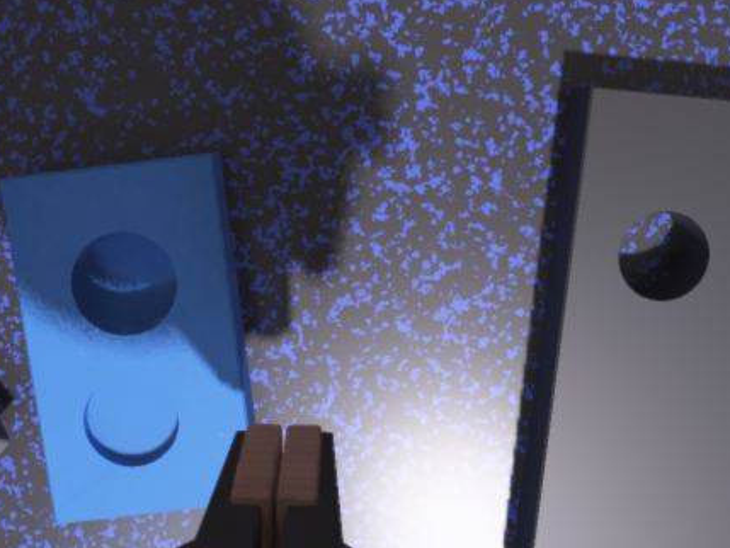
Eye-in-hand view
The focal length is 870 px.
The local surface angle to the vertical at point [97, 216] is 90 deg.
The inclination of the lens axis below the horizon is 80 deg.
